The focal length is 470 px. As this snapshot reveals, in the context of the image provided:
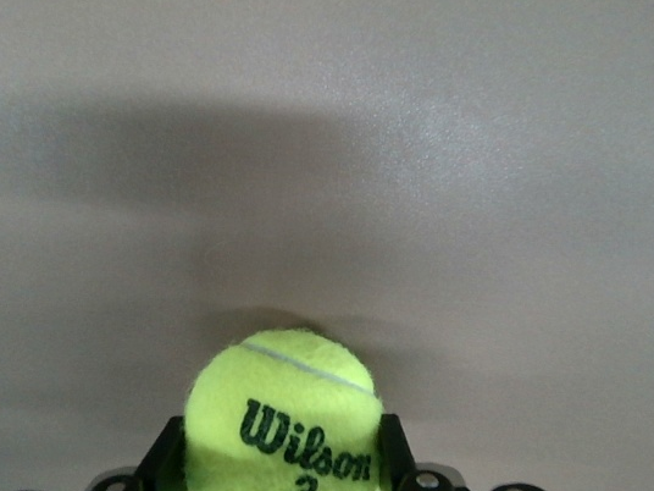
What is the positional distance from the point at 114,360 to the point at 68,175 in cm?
6.8

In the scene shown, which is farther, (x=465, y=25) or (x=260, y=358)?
(x=465, y=25)

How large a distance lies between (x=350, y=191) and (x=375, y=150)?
0.052 ft

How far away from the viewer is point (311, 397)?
0.13 m

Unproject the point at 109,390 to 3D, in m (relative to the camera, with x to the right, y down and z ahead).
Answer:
(-0.082, 0.054, 0.172)

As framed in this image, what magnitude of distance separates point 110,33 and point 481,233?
140mm

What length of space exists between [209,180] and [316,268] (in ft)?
0.16

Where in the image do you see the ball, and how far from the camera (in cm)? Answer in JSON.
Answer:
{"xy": [283, 452], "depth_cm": 11.9}

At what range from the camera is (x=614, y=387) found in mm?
183

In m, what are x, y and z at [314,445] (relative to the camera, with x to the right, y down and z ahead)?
(-0.003, 0.052, 0.121)

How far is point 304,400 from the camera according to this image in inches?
4.93

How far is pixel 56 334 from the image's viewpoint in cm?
16.8

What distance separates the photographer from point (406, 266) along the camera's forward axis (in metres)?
0.17

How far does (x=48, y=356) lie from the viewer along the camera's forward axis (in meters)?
0.17

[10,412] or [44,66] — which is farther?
[10,412]

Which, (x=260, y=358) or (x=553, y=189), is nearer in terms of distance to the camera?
(x=260, y=358)

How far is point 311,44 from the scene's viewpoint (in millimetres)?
154

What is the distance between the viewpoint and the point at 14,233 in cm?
16.0
